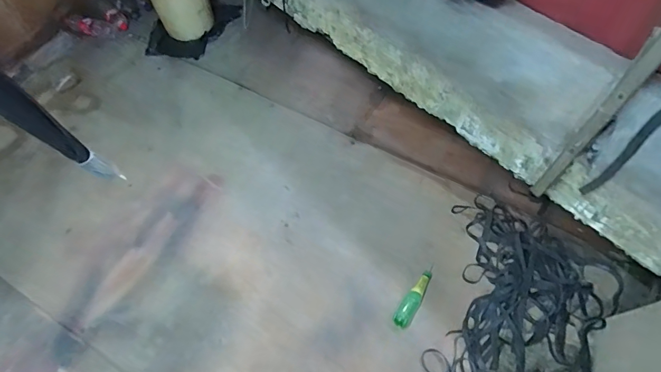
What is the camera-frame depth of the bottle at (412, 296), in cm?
145.2
